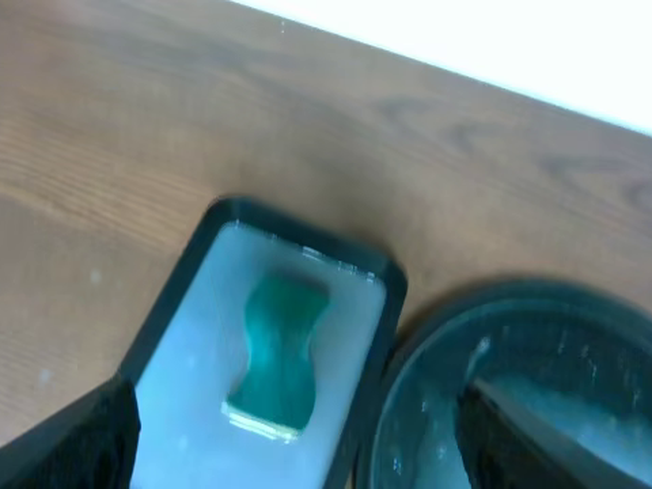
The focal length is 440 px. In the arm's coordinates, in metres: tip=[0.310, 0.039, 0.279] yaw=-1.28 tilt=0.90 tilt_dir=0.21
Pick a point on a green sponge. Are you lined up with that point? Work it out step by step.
Green sponge: pixel (269, 402)
Spot straight below the gripper: (257, 438)
Gap right in the picture ≈ 0.007 m
Gap up in the picture ≈ 0.025 m
Picture right, in the arm's axes = (cos(yaw), sin(yaw)) = (cos(-1.28), sin(-1.28)) = (0.287, -0.958)
Picture up, in the arm's axes = (-sin(yaw), cos(yaw)) = (0.958, 0.287)
Move = gap right · picture right + gap up · picture up = 0.007 · (0.287, -0.958) + 0.025 · (0.958, 0.287) = (0.026, 0.000) m
Goal = tip + move = (0.310, 0.039) + (0.026, 0.000) = (0.336, 0.039) m
Length of the move = √(0.026² + 0.000²) = 0.026 m
Lined up (within 0.02 m)? 0.026 ≥ 0.02, so no
